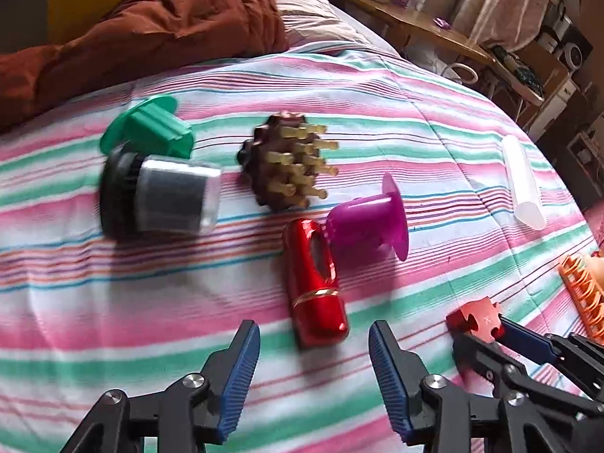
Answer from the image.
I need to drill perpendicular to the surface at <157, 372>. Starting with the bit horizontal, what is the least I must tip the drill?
90 degrees
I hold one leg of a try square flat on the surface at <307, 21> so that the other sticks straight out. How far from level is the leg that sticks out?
76 degrees
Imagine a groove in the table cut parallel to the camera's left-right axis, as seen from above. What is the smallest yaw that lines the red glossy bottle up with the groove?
82 degrees
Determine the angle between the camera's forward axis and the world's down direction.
36 degrees
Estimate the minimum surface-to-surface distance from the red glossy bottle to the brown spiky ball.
13 mm
